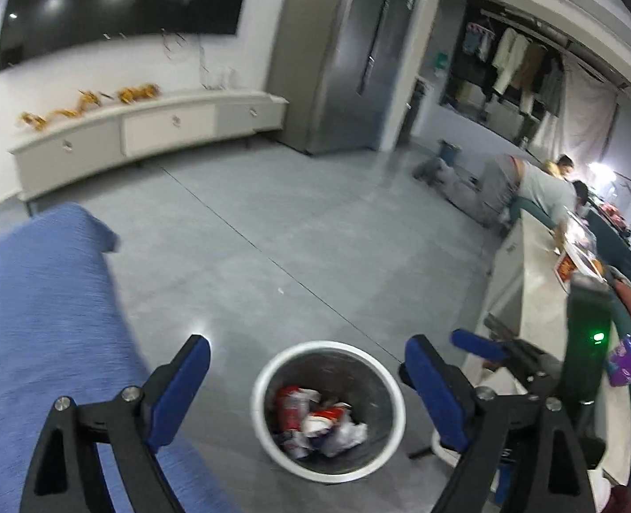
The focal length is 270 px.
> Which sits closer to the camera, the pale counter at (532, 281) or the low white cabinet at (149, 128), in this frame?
The pale counter.
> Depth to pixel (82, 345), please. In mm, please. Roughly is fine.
Roughly 156 millimetres.
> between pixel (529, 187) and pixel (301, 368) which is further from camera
Pixel (529, 187).
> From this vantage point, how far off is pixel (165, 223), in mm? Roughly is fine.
Roughly 990 millimetres.
